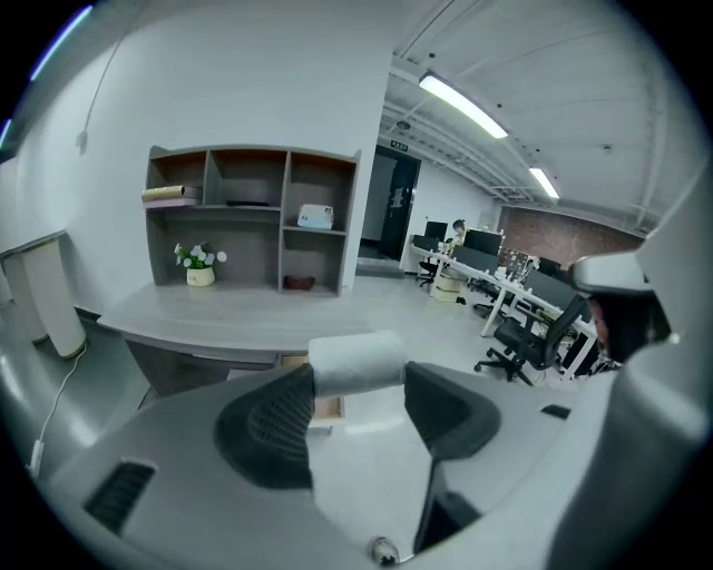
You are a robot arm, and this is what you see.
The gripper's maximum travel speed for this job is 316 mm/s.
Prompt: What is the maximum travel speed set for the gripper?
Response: The maximum travel speed is 316 mm/s.

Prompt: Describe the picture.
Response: A robot gripper holds a white roll in front of a grey desk with shelves, with office workstations and a brick wall in the background.

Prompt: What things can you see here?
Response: A desk with shelves, a potted plant, a white roll, books, office chairs, monitors, ceiling lights and a doorway.

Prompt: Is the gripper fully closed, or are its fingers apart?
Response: Apart, with a white roll between them

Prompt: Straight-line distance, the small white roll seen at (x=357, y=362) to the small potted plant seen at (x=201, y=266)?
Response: ~807 millimeters.

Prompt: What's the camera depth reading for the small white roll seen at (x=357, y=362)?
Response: ~86 millimeters.

